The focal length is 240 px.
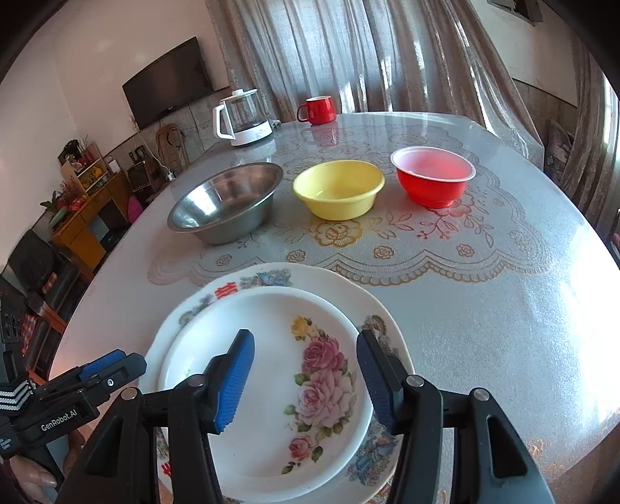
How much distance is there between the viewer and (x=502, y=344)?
14.1 centimetres

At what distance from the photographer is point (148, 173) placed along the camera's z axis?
1973 mm

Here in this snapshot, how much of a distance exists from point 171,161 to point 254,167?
7.465ft

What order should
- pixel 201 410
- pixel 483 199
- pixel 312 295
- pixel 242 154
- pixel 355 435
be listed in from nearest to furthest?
1. pixel 201 410
2. pixel 355 435
3. pixel 312 295
4. pixel 483 199
5. pixel 242 154

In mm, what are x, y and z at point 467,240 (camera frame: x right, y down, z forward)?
(185, -35, 224)

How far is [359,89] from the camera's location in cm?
136.2

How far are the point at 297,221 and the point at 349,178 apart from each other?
0.099m

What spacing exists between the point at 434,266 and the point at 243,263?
21.0cm

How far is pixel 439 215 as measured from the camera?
0.853ft

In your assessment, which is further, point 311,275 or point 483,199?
point 483,199

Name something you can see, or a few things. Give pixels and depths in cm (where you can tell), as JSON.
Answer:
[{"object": "steel bowl", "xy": [229, 202], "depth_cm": 34.8}, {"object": "red mug", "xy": [318, 109], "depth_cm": 60.4}, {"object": "red bowl", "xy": [434, 175]}, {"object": "round table", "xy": [504, 310], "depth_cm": 15.9}, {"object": "larger patterned plate", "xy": [349, 287], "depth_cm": 16.8}, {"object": "white kettle", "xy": [242, 116], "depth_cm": 57.8}]

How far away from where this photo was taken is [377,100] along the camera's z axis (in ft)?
4.599

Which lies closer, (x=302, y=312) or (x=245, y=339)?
(x=245, y=339)

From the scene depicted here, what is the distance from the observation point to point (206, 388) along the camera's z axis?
2.85 inches

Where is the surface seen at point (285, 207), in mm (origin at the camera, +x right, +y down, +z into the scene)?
(-28, -91, 336)

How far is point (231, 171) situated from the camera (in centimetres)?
33.9

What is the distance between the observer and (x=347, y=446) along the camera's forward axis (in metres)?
0.100

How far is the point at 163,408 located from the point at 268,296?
124mm
